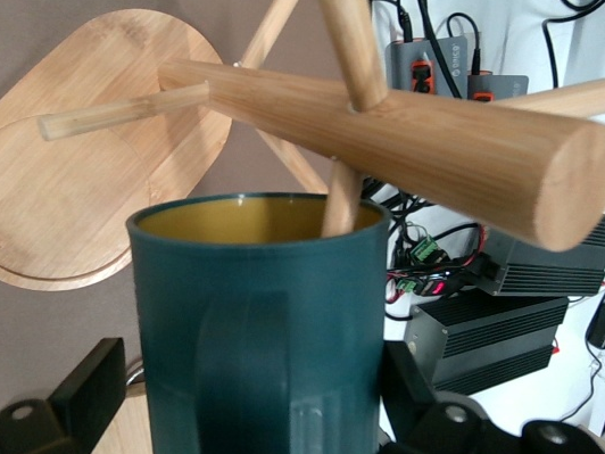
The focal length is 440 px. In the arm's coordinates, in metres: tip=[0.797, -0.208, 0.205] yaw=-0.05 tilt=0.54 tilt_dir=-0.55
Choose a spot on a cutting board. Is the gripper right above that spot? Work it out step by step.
Cutting board: at (35, 208)
Going straight down, the gripper lands at: (142, 206)
Error right in the image ≈ -0.070 m
Error up in the image ≈ 0.012 m
Image right, in the arm's axes = (cos(yaw), sin(yaw)) = (cos(-0.05), sin(-0.05)) = (0.999, -0.050)
Image up, in the arm's axes = (-sin(yaw), cos(yaw)) = (0.050, 0.999)
Move = error right * image right + error up * image up = -0.070 * (0.999, -0.050) + 0.012 * (0.050, 0.999) = (-0.069, 0.015) m
New position = tip + move = (0.797, -0.208) + (-0.069, 0.015) = (0.728, -0.193) m
Length of the move = sqrt((-0.069)^2 + 0.015^2) = 0.071 m
Lined up (within 0.02 m)? 0.071 >= 0.02, so no
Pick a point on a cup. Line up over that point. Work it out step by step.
Cup: at (260, 311)
Going straight down, the gripper lands at: (142, 206)
Error right in the image ≈ -0.016 m, ignoring height (the point only appears right of the landing spot because of the viewpoint)
Error up in the image ≈ 0.054 m, ignoring height (the point only appears below the landing spot because of the viewpoint)
Image right, in the arm's axes = (cos(yaw), sin(yaw)) = (cos(-0.05), sin(-0.05)) = (0.999, -0.050)
Image up, in the arm's axes = (-sin(yaw), cos(yaw)) = (0.050, 0.999)
Move = error right * image right + error up * image up = -0.016 * (0.999, -0.050) + 0.054 * (0.050, 0.999) = (-0.013, 0.055) m
New position = tip + move = (0.797, -0.208) + (-0.013, 0.055) = (0.784, -0.153) m
Length of the move = sqrt((-0.013)^2 + 0.055^2) = 0.057 m
Lined up before moving (within 0.02 m)? 0.057 >= 0.02, so no
